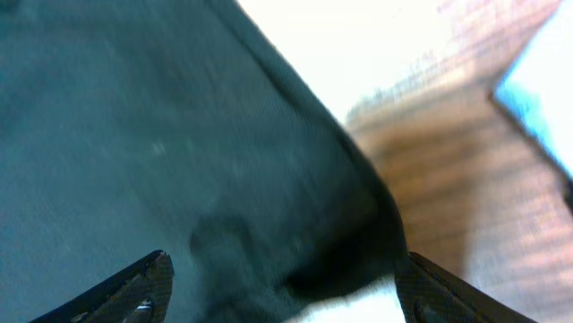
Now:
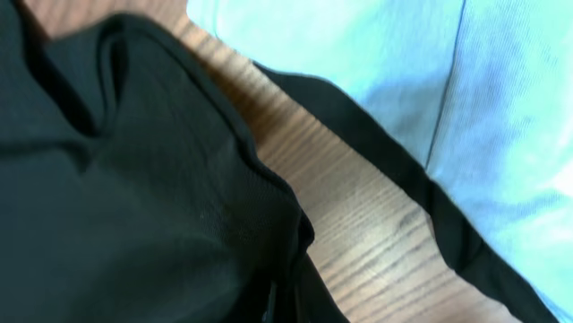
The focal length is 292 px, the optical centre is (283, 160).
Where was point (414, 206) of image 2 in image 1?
out of view
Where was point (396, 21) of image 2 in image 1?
out of view
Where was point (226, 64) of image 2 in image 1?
[499, 176]
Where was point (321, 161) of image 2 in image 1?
out of view
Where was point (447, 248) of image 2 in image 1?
out of view
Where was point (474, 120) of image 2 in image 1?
out of view
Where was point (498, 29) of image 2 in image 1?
out of view
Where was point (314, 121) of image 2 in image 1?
out of view
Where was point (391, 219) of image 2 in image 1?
out of view
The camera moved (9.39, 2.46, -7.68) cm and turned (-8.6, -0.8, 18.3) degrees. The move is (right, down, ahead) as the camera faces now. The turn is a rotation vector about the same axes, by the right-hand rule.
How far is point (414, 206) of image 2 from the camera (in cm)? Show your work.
Match in image 1: out of view, so can't triangulate
Depth ≈ 16.7 cm
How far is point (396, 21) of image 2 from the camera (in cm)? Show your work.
Match in image 1: out of view, so can't triangulate
Depth ≈ 12.5 cm
